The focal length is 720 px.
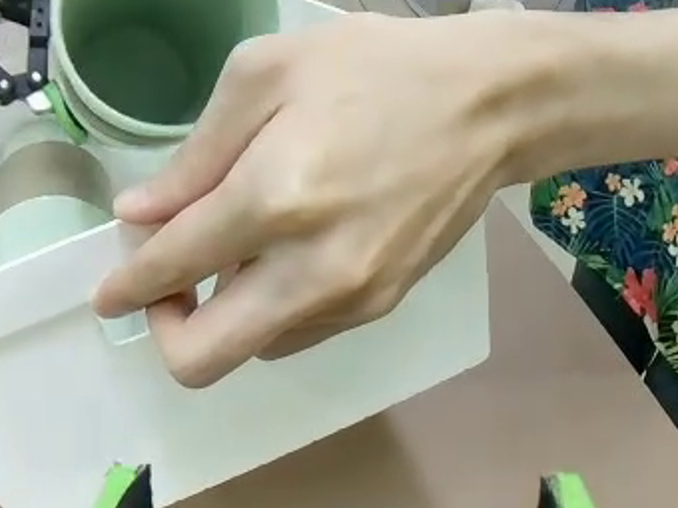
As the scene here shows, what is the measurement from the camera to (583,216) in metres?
0.673

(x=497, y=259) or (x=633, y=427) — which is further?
(x=497, y=259)

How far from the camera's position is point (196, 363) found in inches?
7.99

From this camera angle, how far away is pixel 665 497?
0.490 m

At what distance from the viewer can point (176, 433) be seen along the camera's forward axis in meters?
0.305

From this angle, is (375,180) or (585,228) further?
(585,228)

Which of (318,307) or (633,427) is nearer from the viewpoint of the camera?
(318,307)

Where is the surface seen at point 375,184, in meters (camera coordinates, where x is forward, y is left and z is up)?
(0.190, -0.010, 0.019)

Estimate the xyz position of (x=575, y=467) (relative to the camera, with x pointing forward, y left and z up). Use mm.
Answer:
(507, -181, -161)

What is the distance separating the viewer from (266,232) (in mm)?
189

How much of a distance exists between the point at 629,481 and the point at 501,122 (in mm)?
406

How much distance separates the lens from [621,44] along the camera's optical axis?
0.207 metres

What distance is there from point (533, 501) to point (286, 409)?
0.251m

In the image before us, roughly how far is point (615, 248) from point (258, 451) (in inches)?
17.30

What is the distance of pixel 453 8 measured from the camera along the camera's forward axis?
8.557ft

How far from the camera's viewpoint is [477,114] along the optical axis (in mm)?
198

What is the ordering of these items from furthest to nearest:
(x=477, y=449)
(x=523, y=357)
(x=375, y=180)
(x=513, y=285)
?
(x=513, y=285), (x=523, y=357), (x=477, y=449), (x=375, y=180)

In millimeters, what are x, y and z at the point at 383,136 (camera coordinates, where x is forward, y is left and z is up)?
(191, -12, 32)

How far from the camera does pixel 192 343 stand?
0.665 ft

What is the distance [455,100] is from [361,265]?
2.10 inches

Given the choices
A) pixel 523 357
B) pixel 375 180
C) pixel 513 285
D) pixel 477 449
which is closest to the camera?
pixel 375 180

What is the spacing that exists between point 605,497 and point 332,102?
424mm

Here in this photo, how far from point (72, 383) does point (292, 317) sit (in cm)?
12.3
